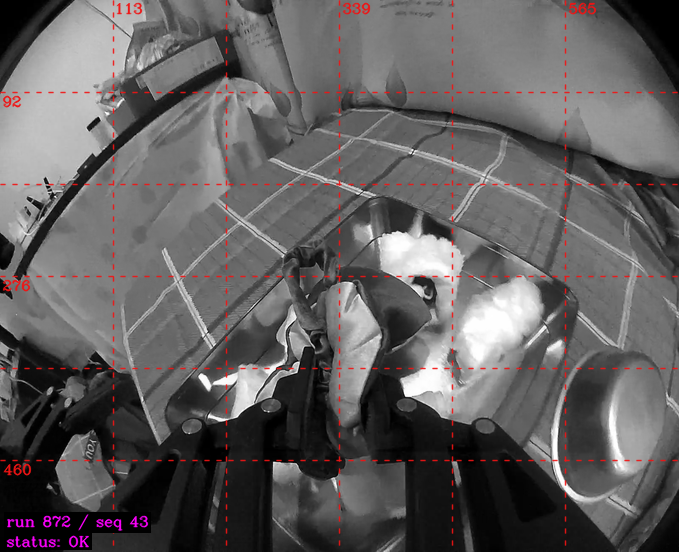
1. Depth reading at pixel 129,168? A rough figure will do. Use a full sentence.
From the viewpoint of this photo, pixel 129,168 is 480 millimetres away.
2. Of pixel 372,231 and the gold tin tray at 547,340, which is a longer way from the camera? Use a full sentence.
Comparing how far pixel 372,231 and the gold tin tray at 547,340 are from the camera, the farther is pixel 372,231.
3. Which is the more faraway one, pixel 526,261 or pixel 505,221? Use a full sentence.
Of pixel 526,261 and pixel 505,221, the one with the larger depth is pixel 505,221.
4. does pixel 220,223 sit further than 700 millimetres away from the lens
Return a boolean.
false
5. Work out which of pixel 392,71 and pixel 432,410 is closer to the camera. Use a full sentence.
Of the two, pixel 392,71 and pixel 432,410, the one nearest the camera is pixel 432,410.
